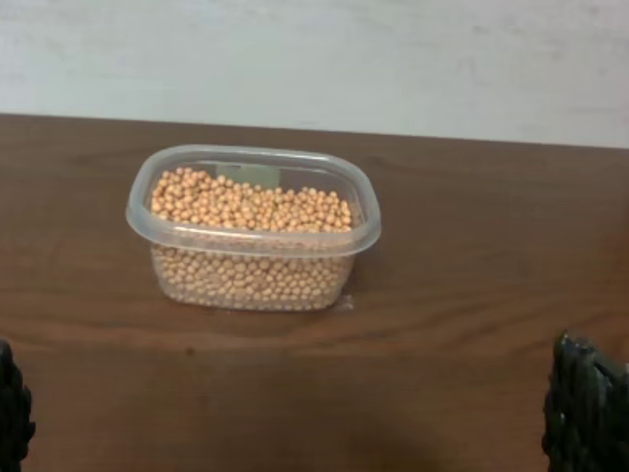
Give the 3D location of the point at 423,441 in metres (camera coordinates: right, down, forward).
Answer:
(0.057, 0.107, 0.284)

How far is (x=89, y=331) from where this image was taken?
32.0cm

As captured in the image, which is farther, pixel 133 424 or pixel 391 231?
pixel 391 231

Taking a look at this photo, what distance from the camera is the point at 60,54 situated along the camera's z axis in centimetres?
52.6

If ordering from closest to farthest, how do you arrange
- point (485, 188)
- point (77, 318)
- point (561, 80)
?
point (77, 318) → point (485, 188) → point (561, 80)

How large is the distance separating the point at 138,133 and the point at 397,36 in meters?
0.309

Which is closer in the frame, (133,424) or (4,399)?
(4,399)

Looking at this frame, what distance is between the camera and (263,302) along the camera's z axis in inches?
13.48

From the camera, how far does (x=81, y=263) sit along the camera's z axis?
0.375m

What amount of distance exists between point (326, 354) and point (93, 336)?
0.144m

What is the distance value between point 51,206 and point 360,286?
26.8 centimetres

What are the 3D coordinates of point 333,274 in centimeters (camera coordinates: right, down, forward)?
(1.1, 2.4, 33.7)

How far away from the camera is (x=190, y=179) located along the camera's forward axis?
1.207ft

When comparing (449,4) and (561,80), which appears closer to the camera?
(449,4)

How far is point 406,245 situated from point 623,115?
44.3 cm

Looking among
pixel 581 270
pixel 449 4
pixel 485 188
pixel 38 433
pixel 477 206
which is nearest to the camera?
pixel 38 433

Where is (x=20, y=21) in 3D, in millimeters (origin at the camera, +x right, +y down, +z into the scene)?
(-298, -217, 501)

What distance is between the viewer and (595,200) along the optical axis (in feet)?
1.783

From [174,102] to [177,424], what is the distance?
1.322ft

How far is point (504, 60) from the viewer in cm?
62.5

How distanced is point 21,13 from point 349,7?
1.111ft

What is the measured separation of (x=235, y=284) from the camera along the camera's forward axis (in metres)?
0.329

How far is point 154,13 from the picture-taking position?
52.4 centimetres
